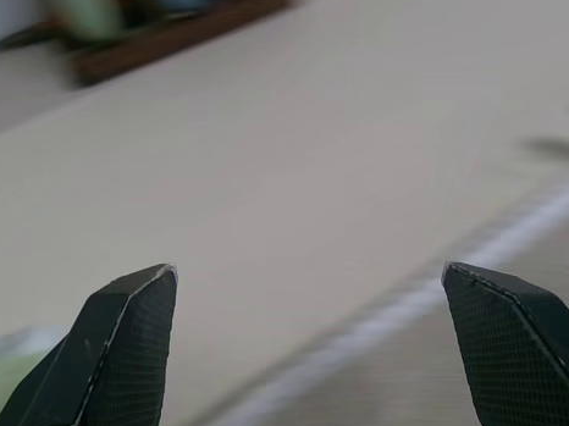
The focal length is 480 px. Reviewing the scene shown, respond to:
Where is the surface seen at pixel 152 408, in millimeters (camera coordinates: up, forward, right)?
(-34, 82, -23)

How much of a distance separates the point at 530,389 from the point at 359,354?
94 mm

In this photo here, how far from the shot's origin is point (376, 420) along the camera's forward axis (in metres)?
0.142

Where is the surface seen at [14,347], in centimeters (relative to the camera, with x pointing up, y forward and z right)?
(-4.3, 14.8, -8.7)

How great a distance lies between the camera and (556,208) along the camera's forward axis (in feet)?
0.647

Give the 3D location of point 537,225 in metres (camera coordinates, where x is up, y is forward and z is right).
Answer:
(-0.005, 0.192, 0.099)

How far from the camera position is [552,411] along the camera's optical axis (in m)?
0.065

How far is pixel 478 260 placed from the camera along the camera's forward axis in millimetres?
183

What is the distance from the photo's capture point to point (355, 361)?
0.524 ft

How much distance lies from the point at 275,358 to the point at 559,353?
0.111 m

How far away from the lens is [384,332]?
6.56 inches

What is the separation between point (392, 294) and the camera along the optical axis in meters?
0.178

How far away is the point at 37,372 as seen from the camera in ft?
0.204

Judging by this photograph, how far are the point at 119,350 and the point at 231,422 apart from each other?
94 millimetres

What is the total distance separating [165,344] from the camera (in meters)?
0.094
